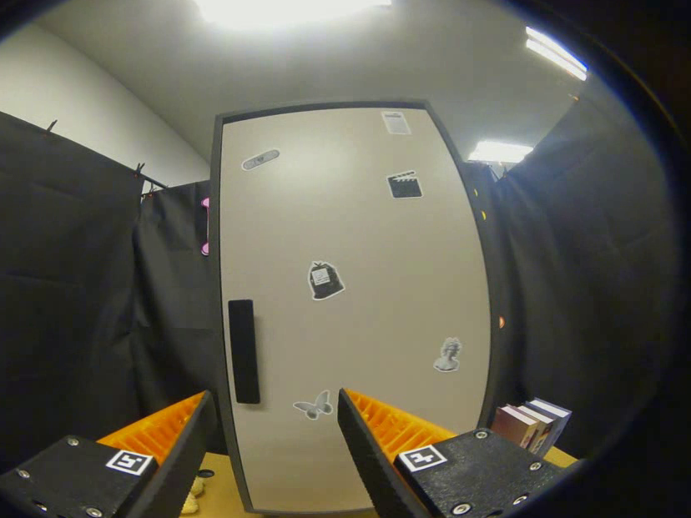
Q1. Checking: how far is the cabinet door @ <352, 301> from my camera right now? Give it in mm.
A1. 319 mm.

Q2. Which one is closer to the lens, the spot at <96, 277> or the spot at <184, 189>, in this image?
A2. The spot at <96, 277>.

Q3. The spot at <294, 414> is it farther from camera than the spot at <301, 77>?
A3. Nope.

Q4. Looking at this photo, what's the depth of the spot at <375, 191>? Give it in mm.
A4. 352 mm.

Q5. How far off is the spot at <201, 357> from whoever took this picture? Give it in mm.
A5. 908 mm.

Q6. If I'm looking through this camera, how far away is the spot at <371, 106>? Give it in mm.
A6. 389 mm.

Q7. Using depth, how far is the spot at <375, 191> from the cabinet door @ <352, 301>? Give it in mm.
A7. 165 mm.

